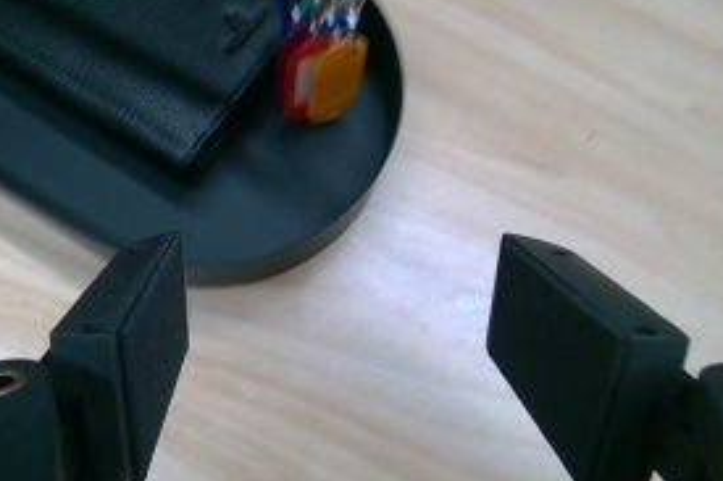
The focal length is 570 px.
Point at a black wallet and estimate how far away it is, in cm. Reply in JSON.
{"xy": [130, 22], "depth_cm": 23.1}
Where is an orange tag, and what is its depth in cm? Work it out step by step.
Pixel: (337, 64)
Edges: (326, 120), (345, 38)
Size in pixels = sqrt((345 - 326)**2 + (120 - 38)**2) = 84 px
Actual size ~ 3.4 cm
Distance = focal length * actual size / size in pixels = 570 * 3.4 / 84 = 23.1 cm
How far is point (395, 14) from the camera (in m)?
0.268
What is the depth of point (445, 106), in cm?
25.3
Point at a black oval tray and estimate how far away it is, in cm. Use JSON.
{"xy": [277, 198], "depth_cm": 23.2}
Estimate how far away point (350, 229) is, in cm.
23.2
